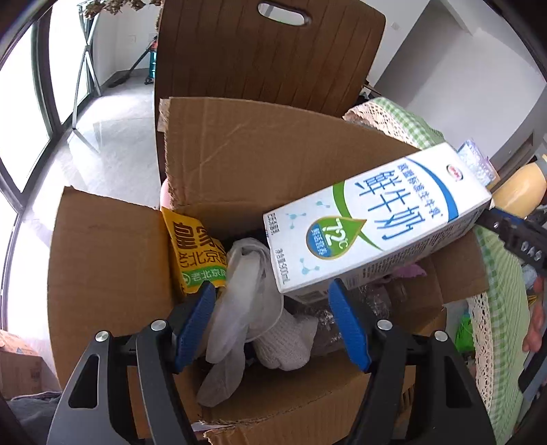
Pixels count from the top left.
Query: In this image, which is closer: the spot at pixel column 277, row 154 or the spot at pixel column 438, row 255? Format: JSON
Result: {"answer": "spot at pixel column 277, row 154"}
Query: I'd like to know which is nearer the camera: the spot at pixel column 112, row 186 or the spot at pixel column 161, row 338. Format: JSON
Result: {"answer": "spot at pixel column 161, row 338"}
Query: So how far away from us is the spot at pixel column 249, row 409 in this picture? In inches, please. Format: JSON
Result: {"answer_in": 4.3}
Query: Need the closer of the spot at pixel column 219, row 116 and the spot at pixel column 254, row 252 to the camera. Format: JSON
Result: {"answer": "spot at pixel column 219, row 116"}
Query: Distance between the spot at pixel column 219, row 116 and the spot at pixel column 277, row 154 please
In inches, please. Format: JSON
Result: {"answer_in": 2.1}
